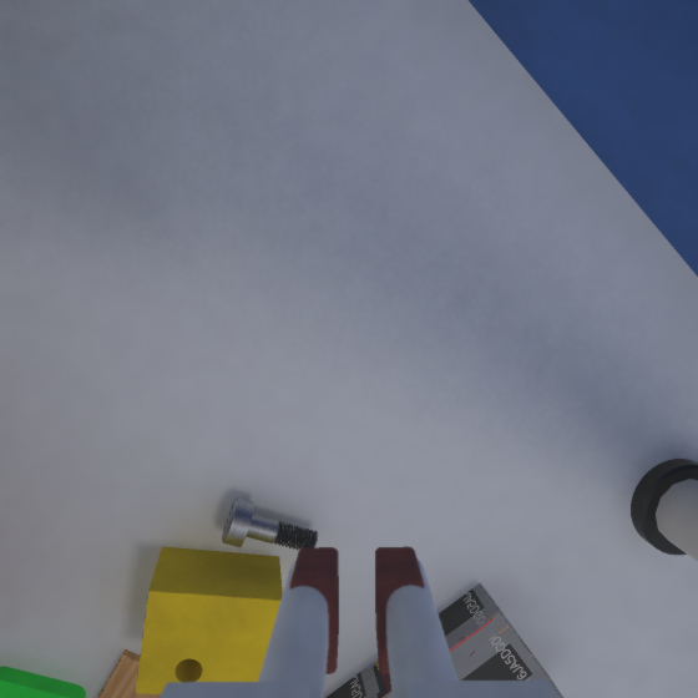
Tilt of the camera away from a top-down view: 13 degrees
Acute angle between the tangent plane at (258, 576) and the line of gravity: 0 degrees
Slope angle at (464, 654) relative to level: 0 degrees
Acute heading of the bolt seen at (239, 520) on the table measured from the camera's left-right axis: 20 degrees
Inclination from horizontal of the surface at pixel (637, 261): 0 degrees
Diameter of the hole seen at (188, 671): 21 mm
